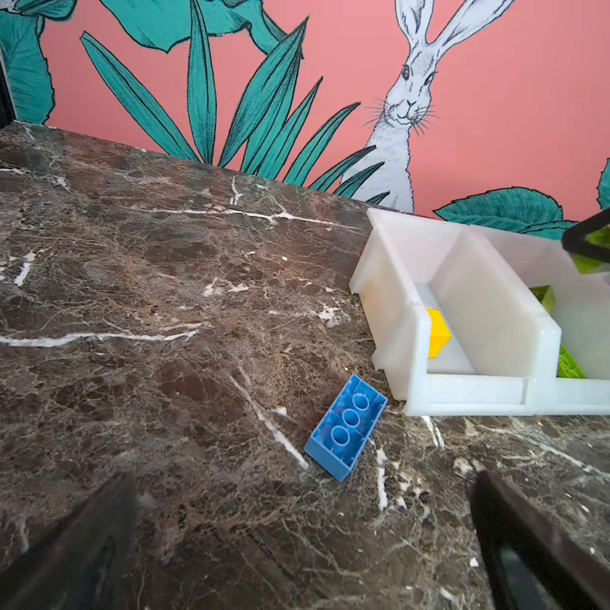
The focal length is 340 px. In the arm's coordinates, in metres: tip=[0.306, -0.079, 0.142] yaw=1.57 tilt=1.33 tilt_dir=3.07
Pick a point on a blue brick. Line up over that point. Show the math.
Blue brick: pixel (338, 439)
Where the gripper would land: (230, 599)
Error right in the picture ≈ 0.061 m
Error up in the picture ≈ 0.078 m
Picture right, in the arm's axes = (cos(yaw), sin(yaw)) = (cos(1.57), sin(1.57)) = (0.001, 1.000)
Picture up, in the arm's axes = (-sin(yaw), cos(yaw)) = (-1.000, 0.001)
Move = error right × picture right + error up × picture up = 0.061 × (0.001, 1.000) + 0.078 × (-1.000, 0.001) = (-0.078, 0.061) m
Target = tip + move = (0.306, -0.079) + (-0.078, 0.061) = (0.228, -0.018) m
Length of the move = √((-0.078)² + 0.061²) = 0.099 m
Lined up already (within 0.02 m)? 0.099 ≥ 0.02, so no
